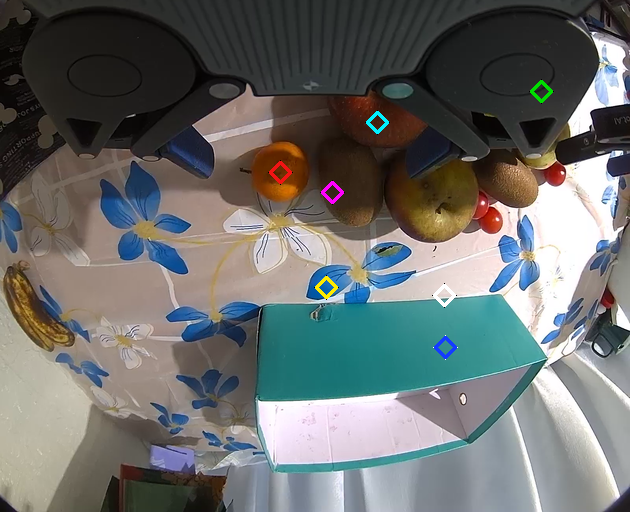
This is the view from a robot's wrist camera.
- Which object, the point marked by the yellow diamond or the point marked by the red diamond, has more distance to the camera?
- the point marked by the yellow diamond
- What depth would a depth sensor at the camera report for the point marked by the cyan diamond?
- 15.7 centimetres
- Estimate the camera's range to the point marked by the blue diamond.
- 23.5 centimetres
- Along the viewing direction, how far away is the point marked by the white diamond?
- 29.8 centimetres
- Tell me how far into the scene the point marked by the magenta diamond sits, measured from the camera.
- 20.3 centimetres
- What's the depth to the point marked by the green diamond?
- 4.4 centimetres
